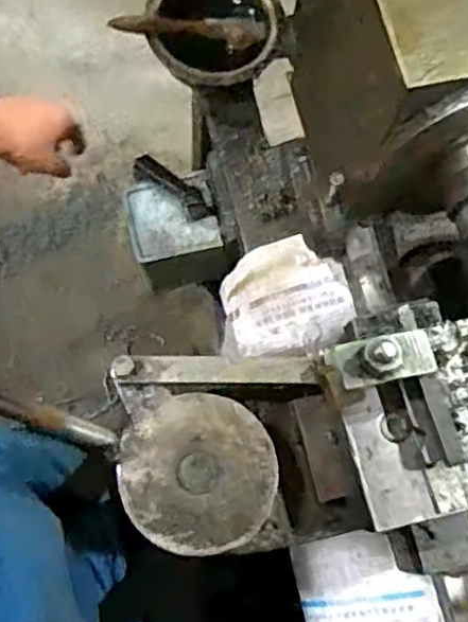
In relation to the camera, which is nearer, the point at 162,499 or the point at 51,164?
the point at 162,499

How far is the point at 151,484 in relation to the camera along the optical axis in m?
0.432

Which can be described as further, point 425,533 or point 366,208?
point 366,208

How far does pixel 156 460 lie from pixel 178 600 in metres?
0.207

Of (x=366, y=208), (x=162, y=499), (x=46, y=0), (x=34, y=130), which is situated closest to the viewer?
(x=162, y=499)

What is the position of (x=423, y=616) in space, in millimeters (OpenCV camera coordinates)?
(148, 239, 542)

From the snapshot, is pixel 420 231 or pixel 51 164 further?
pixel 51 164

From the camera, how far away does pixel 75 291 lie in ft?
4.497

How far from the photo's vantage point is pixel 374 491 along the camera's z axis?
0.411 meters

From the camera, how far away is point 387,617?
548 millimetres

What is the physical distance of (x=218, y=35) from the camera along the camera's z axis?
69.0 centimetres

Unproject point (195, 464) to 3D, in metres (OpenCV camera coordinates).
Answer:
(-0.024, 0.098, 0.437)

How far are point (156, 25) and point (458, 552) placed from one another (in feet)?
1.709

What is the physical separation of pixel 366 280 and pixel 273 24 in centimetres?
30.5

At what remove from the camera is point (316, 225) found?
0.553 metres

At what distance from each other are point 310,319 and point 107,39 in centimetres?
114.5

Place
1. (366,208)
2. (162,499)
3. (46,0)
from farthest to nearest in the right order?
(46,0) > (366,208) > (162,499)

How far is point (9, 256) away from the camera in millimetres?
1408

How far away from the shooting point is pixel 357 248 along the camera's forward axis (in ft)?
1.783

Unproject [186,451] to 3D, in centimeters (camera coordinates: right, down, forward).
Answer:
(-3.0, 9.0, 43.9)

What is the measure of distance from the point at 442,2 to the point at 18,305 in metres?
1.126

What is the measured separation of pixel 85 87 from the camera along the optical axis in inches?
62.39

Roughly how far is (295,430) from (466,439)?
11.2cm
